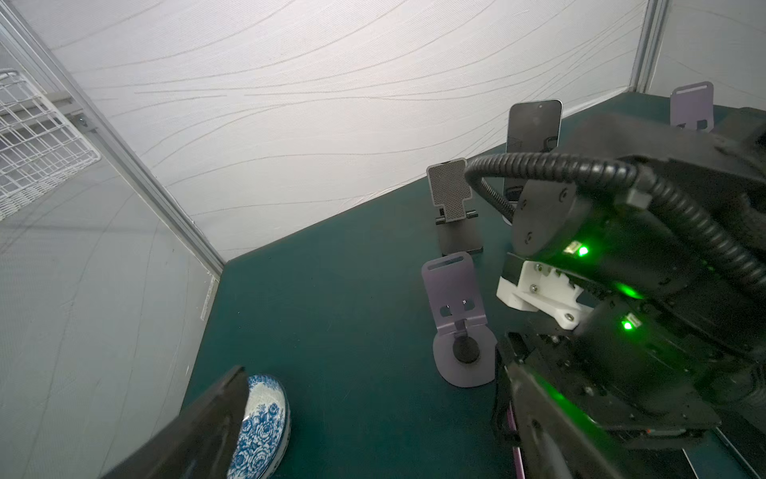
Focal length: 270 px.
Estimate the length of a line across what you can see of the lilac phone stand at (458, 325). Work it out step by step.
True size: about 15.1 cm
Opposite edges: (440, 258), (475, 386)
Size in the image = sqrt((475 - 440)^2 + (386 - 258)^2) = 133 px
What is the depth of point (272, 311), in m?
0.514
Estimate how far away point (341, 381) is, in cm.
37.0
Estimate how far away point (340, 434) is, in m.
0.322
